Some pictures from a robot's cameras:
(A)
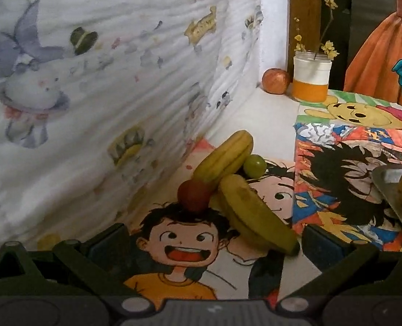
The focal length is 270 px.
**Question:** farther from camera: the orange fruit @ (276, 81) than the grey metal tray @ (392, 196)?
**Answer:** Yes.

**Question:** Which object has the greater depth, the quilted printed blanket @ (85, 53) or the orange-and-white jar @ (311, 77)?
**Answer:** orange-and-white jar

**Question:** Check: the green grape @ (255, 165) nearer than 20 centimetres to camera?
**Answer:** No.

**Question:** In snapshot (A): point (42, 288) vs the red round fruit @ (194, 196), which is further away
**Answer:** red round fruit @ (194, 196)

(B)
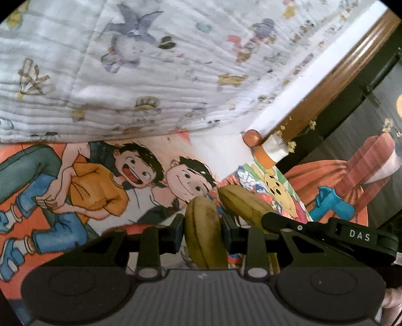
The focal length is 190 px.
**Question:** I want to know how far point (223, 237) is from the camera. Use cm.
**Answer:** 13.0

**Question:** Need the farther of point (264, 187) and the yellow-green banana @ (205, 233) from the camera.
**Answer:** point (264, 187)

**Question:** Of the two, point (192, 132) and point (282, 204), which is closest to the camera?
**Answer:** point (192, 132)

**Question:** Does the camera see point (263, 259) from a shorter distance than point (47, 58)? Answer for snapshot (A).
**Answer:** No.

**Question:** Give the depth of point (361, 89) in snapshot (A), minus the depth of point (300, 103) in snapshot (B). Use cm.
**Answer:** 18.2

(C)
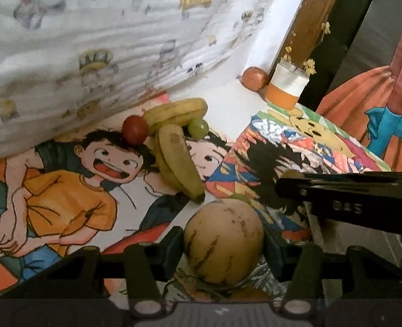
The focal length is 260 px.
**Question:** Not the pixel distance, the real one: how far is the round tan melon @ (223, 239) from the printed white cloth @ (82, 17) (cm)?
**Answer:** 17.1

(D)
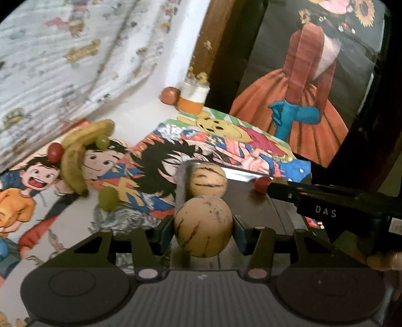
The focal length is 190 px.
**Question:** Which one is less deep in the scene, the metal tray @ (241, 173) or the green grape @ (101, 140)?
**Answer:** green grape

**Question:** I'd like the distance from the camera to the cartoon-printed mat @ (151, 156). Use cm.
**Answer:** 31.3

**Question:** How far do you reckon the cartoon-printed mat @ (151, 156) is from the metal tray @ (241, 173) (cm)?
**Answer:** 16.2

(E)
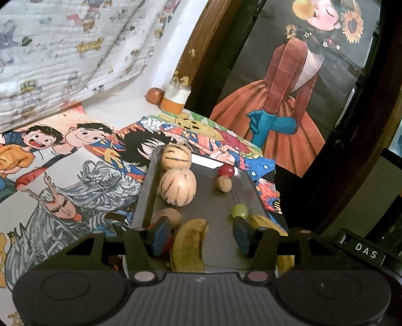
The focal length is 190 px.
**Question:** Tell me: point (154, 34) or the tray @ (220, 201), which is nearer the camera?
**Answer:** tray @ (220, 201)

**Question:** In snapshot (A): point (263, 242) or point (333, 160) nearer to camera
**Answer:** point (263, 242)

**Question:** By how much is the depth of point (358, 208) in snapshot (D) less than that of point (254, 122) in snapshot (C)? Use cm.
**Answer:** 33.2

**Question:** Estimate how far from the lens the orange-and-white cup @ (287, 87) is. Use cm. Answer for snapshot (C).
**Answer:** 53.6

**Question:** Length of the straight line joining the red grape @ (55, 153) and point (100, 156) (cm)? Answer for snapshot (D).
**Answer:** 7.7

